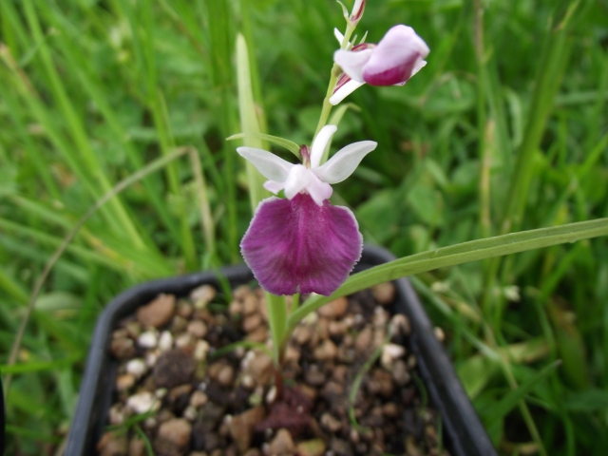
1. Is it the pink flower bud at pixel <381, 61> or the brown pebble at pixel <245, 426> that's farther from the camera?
brown pebble
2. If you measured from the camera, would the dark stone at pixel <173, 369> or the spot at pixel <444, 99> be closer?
dark stone at pixel <173, 369>
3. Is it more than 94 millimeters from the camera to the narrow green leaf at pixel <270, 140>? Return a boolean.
true
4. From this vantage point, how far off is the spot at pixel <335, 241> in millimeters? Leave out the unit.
132
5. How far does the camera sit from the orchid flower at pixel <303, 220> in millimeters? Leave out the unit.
132
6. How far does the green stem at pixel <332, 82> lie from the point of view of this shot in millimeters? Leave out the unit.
129
